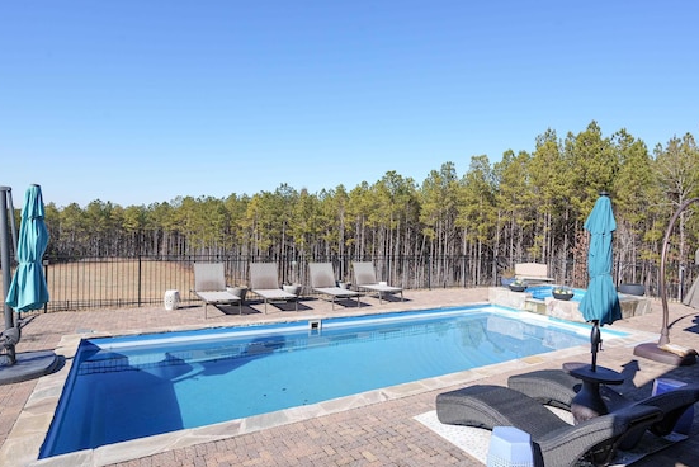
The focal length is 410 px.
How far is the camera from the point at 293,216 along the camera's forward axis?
37574 millimetres

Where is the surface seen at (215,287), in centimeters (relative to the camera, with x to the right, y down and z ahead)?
(-313, 126, 951)

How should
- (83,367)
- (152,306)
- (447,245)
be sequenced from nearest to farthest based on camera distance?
1. (83,367)
2. (152,306)
3. (447,245)

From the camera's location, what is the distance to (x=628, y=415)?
2.85 meters

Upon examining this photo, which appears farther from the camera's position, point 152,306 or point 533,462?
point 152,306

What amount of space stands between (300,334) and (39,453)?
540 centimetres

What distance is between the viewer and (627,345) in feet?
23.6

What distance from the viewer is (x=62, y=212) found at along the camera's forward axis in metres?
49.1

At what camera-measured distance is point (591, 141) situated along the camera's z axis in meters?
23.9

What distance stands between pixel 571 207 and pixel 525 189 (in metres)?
2.84

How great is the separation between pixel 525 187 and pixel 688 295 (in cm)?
2102

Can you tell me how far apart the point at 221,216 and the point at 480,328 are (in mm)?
36247

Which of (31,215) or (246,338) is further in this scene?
(246,338)

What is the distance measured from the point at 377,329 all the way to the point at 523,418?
586 cm

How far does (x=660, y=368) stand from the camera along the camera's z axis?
5978 mm

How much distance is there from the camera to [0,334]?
665 cm

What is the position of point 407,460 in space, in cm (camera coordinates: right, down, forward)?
(47, 182, 326)

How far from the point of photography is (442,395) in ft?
12.9

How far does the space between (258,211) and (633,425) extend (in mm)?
36575

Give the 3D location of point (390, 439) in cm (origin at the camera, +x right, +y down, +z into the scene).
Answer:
(36, 182, 360)

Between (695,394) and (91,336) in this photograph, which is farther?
(91,336)

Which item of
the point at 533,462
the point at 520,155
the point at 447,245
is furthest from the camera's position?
the point at 447,245

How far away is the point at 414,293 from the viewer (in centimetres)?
1277
